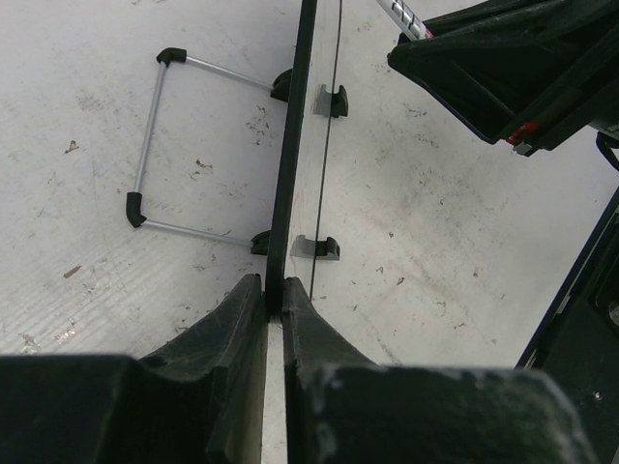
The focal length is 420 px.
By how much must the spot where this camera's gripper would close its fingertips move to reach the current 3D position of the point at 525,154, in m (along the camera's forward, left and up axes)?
(0.096, -0.136, 0.063)

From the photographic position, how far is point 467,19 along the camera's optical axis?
23.6cm

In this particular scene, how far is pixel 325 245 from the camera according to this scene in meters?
0.361

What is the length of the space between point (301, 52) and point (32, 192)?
233 millimetres

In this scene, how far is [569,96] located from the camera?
0.213 metres

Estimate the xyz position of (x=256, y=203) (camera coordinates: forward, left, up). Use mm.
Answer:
(352, 45, 24)

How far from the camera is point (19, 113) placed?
0.287m

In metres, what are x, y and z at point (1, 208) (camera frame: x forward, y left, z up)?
(0.269, 0.208, 0.016)

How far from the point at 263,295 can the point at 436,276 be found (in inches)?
12.55

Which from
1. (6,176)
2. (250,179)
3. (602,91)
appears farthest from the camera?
(250,179)

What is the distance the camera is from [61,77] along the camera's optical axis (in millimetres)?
304

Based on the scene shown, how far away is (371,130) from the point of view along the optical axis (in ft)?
1.385

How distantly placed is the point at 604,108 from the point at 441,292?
0.796ft

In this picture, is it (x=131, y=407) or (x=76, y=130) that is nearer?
(x=131, y=407)

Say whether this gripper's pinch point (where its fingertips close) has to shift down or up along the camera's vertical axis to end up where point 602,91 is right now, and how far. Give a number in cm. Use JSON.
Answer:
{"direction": "up", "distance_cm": 8.3}

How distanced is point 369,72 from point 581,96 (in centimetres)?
25.8

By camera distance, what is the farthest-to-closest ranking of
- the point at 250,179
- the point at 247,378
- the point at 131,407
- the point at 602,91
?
the point at 250,179
the point at 602,91
the point at 247,378
the point at 131,407

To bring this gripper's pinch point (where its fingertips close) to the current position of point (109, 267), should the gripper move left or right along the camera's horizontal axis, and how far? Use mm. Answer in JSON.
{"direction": "left", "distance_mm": 130}

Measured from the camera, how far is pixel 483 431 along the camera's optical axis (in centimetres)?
3.1

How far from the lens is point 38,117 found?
0.291 meters

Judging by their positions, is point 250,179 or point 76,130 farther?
point 250,179

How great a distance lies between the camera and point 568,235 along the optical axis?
1.709 ft

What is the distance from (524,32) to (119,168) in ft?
0.891

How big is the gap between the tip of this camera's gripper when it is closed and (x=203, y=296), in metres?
0.183

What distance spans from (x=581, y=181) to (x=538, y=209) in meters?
0.103

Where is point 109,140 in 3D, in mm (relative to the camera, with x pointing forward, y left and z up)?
(310, 152, 69)

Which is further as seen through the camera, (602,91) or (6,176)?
(6,176)
